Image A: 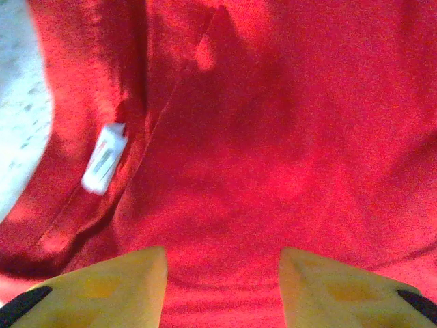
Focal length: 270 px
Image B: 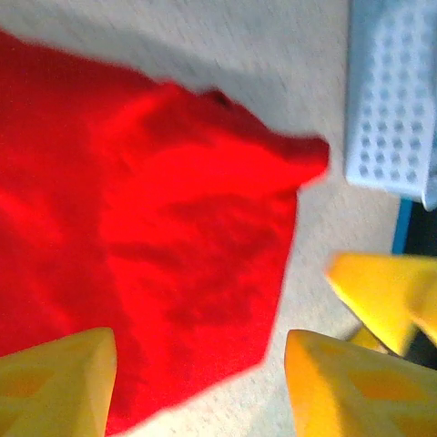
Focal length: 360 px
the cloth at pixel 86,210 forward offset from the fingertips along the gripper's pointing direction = 0.090 m
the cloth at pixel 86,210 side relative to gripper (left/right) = left
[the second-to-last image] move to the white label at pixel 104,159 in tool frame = left: 0.049 m, up: 0.025 m, forward: 0.030 m
